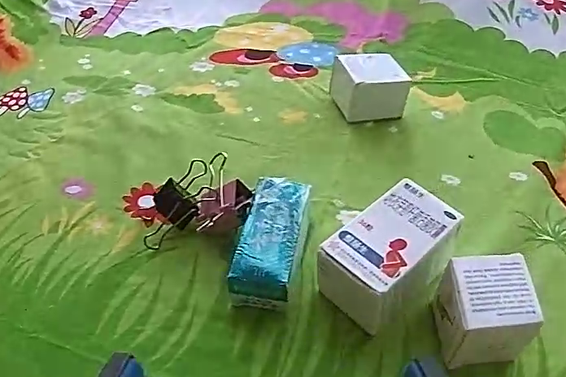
Q: in this photo, which way does the teal box @ (270,246) have to slide to end up at the silver cube box @ (371,86): right or left?
A) right
B) left
A: A)
Q: which way does the teal box @ (270,246) move in the image to get to the silver cube box @ (371,86), up or down?
A) up
B) down
A: A)
Q: In the robot's view, is the silver cube box @ (371,86) narrower than 0.08 metres?
A) Yes
B) No
A: A)
